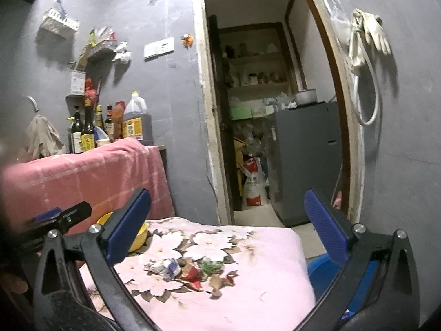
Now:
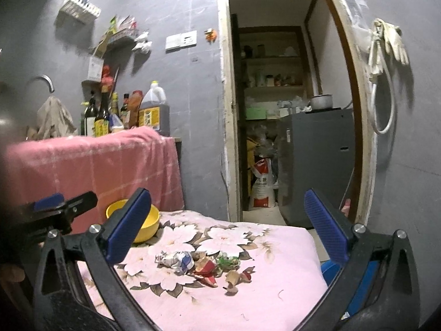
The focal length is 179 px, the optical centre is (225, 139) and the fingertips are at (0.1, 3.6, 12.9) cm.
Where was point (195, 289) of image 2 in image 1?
[182, 294]
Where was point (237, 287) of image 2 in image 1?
[221, 291]
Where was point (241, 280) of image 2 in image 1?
[224, 284]
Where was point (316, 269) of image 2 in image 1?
[300, 270]
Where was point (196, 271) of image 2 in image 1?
[182, 277]
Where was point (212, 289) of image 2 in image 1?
[197, 293]
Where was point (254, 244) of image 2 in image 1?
[238, 247]
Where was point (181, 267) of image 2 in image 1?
[168, 273]
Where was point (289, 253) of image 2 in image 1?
[272, 255]
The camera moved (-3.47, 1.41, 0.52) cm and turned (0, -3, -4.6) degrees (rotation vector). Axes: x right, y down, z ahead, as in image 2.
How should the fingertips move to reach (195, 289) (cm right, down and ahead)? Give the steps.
In image 1: (182, 294)
Lens distortion: too large to triangulate
Estimated depth ≈ 21.1 cm
Right of the camera ≈ -4.8 cm
Down from the camera ≈ 24.5 cm
Offset = (right, down, depth) - fingertips = (-4.8, 24.5, 21.1) - (0.1, 3.6, 12.9) = (-4.9, 20.9, 8.2) cm
Would closing now pinch that exact spot? no
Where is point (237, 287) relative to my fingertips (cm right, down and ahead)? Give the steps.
In image 1: (221, 291)
Lens distortion: too large to triangulate
Estimated depth ≈ 21.1 cm
Right of the camera ≈ 2.0 cm
Down from the camera ≈ 23.6 cm
Offset = (right, down, depth) - fingertips = (2.0, 23.6, 21.1) - (0.1, 3.6, 12.9) = (1.9, 20.0, 8.2) cm
Would closing now pinch that exact spot? no
